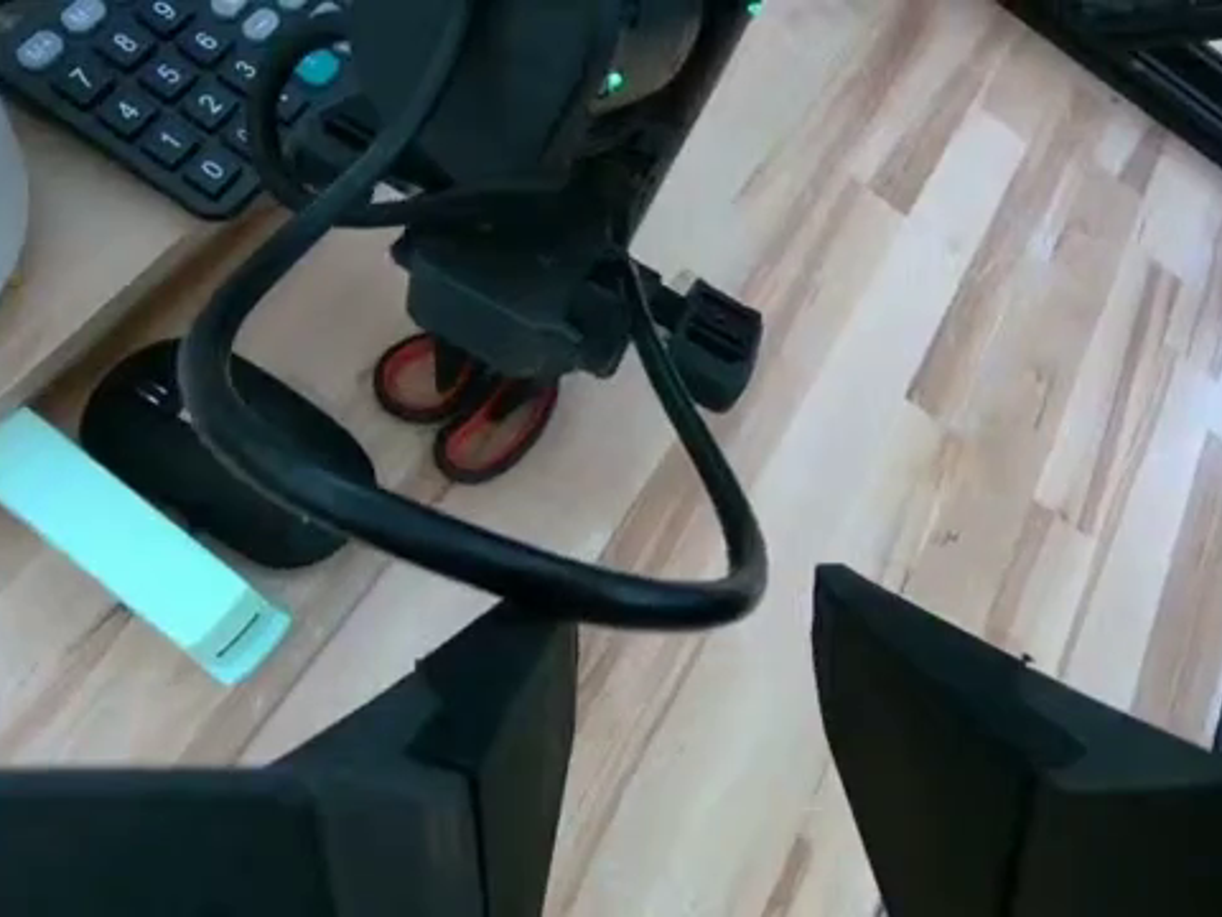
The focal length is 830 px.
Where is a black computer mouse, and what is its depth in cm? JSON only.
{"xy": [141, 441], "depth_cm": 32.2}
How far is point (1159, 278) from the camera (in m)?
0.56
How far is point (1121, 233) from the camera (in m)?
0.56
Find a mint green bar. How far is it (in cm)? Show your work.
Position in the image: (26, 467)
Edge pixels: (97, 580), (154, 508)
Apparent size = sqrt((154 - 97)^2 + (580 - 508)^2) = 92 px
Actual size ≈ 3.0 cm
Depth = focal length * actual size / apparent size = 830 * 3.0 / 92 = 27.1 cm
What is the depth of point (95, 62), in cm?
31.4
